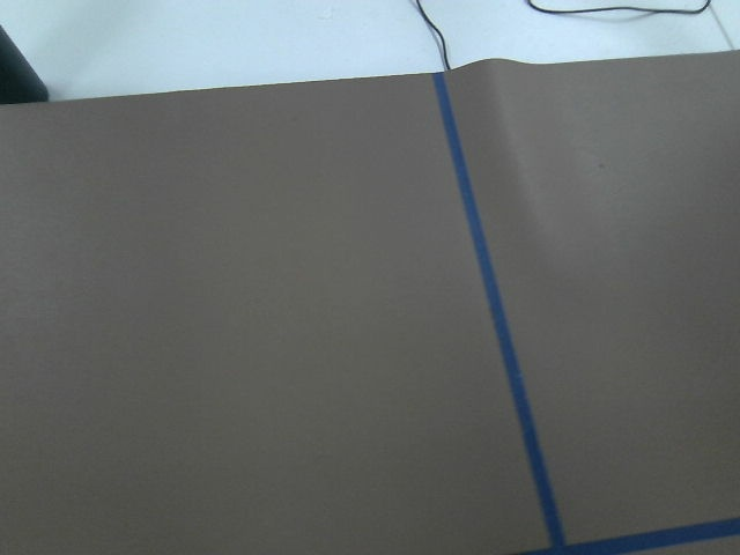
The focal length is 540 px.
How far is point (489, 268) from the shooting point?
413 mm

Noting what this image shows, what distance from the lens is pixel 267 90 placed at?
18.70 inches

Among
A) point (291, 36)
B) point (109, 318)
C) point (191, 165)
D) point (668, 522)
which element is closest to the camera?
point (668, 522)

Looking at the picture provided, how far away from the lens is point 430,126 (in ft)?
1.526

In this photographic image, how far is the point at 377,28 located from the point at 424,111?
242 millimetres

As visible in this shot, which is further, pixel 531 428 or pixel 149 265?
pixel 149 265

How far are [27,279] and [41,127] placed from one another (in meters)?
0.140

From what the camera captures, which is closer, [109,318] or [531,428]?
[531,428]

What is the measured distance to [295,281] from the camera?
40.5 centimetres

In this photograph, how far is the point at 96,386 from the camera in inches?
14.57

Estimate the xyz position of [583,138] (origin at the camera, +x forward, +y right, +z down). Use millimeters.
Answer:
(464, 184, -123)

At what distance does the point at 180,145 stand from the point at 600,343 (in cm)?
36.7

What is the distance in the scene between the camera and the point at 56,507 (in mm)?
341

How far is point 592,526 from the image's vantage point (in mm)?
343

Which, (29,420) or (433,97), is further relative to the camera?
(433,97)

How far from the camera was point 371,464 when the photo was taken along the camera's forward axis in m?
0.355

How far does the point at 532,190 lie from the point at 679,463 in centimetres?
22.6

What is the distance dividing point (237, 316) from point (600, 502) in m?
0.277

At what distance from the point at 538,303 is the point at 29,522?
1.221 ft

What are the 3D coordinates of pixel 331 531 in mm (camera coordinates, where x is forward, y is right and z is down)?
(338, -25, 158)

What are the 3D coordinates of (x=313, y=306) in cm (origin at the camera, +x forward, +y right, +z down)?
(39.7, -4.2, 1.9)

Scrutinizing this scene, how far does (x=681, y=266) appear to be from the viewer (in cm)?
41.8

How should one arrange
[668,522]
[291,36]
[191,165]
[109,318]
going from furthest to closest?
1. [291,36]
2. [191,165]
3. [109,318]
4. [668,522]
